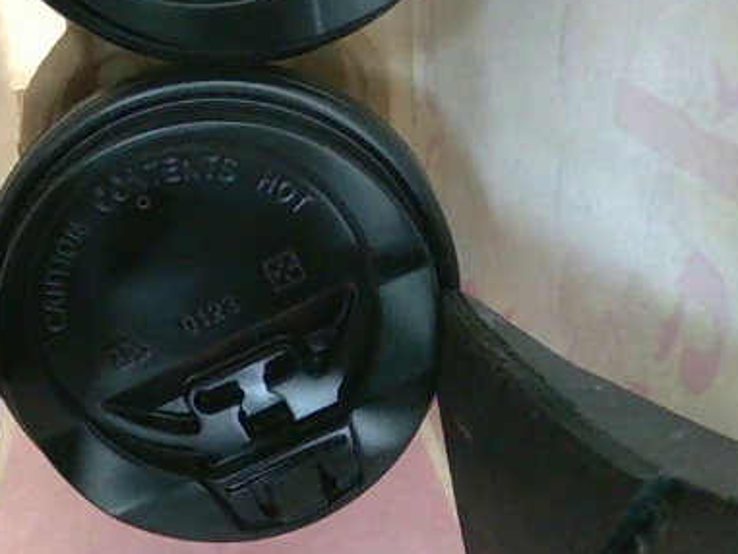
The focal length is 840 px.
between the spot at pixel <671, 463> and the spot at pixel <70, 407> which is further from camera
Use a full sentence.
Checking the spot at pixel <671, 463> against the spot at pixel <70, 407>, the farther from the camera turns out to be the spot at pixel <70, 407>.
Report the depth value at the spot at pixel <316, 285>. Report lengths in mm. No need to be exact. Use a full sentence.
From where the picture was taken, the spot at pixel <316, 285> is about 141 millimetres away.
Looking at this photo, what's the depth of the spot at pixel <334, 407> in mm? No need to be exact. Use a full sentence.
The distance from the camera to the spot at pixel <334, 407> is 148 millimetres.
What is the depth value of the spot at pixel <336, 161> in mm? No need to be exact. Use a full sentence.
From the viewpoint of this photo, the spot at pixel <336, 161> is 134 millimetres away.
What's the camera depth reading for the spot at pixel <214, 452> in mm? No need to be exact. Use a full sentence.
The camera sees the spot at pixel <214, 452> at a depth of 149 millimetres.
